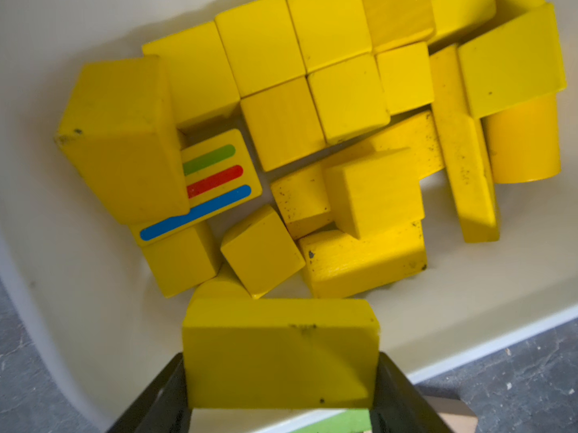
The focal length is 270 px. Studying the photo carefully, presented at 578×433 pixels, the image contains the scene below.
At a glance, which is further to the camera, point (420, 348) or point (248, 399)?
point (420, 348)

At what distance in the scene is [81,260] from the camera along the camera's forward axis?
0.09 meters

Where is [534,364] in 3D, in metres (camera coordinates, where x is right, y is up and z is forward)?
(0.166, -0.095, 0.191)

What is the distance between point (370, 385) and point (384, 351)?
2.5 cm

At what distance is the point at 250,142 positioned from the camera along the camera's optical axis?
0.420 ft

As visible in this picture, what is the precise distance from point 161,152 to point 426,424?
0.334 ft

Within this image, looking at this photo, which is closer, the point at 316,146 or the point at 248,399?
the point at 248,399

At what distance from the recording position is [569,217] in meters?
0.14

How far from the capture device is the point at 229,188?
114mm

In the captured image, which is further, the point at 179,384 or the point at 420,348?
the point at 420,348

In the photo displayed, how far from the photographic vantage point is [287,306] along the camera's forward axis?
3.56 inches

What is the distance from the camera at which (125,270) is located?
11.2cm

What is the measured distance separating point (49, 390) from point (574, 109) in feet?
0.99

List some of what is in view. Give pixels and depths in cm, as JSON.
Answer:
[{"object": "yellow brick", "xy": [278, 354], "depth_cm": 8.4}]

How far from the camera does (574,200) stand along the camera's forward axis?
0.14m

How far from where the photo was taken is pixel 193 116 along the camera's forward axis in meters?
0.11

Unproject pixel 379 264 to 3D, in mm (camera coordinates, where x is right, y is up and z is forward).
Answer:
(43, -21, 130)

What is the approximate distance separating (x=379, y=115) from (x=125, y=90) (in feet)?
0.32
